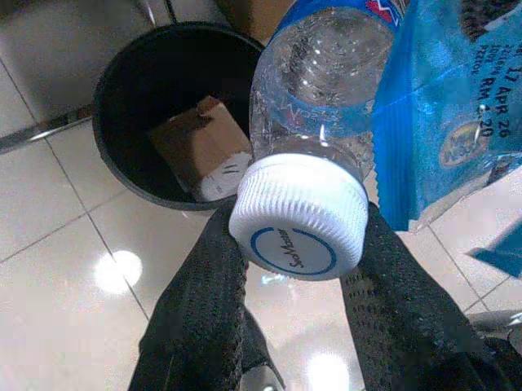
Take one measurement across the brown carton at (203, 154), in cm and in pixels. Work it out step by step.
Actual size ~ 15.1 cm
Edge pixels: (174, 175), (241, 129)
Size in the image = sqrt((241 - 174)**2 + (175 - 129)**2) = 81 px
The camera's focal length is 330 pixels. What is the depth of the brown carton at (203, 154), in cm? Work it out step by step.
Distance = focal length * actual size / size in the image = 330 * 15.1 / 81 = 61.5 cm
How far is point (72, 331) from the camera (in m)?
0.594
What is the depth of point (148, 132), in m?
0.558
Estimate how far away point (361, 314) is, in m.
0.072
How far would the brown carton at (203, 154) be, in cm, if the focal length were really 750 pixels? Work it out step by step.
Distance = focal length * actual size / size in the image = 750 * 15.1 / 81 = 139.8 cm
